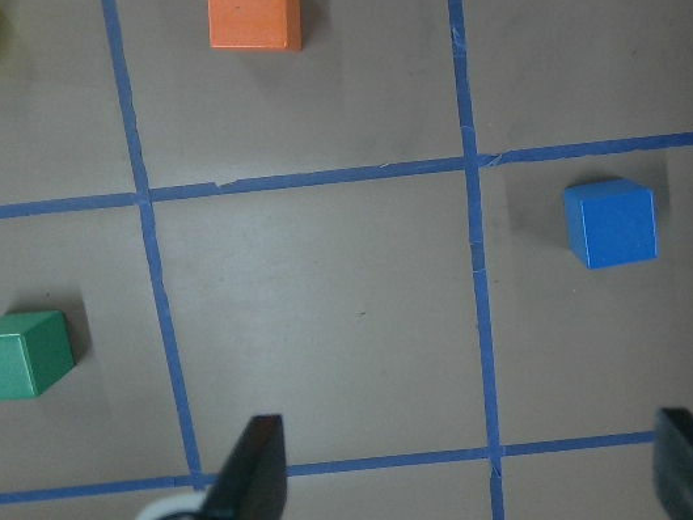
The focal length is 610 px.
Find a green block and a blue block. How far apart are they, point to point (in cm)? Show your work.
Green block: pixel (34, 350), depth: about 43.4 cm
Blue block: pixel (611, 225), depth: about 40.9 cm
Difference across the image: about 41.3 cm
Depth difference = 43.4 - 40.9 = 2.5 cm
Straight-line distance = sqrt(difference across the image^2 + depth difference^2) = sqrt(41.3^2 + 2.5^2) = 41.4 cm
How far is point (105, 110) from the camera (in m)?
0.443
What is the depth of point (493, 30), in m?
0.432
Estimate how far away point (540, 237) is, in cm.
46.2
